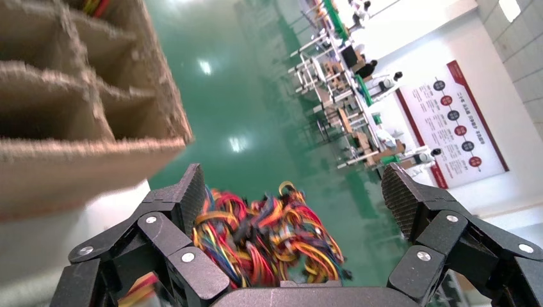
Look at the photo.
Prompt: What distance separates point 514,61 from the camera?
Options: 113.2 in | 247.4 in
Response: 247.4 in

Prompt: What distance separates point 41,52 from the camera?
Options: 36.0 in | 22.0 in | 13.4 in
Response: 13.4 in

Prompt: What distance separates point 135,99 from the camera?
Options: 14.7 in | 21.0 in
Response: 14.7 in

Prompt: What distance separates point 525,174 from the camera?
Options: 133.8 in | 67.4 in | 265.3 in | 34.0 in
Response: 265.3 in

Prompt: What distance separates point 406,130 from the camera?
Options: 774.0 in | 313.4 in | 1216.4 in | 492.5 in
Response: 313.4 in

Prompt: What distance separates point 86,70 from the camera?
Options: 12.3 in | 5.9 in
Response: 12.3 in

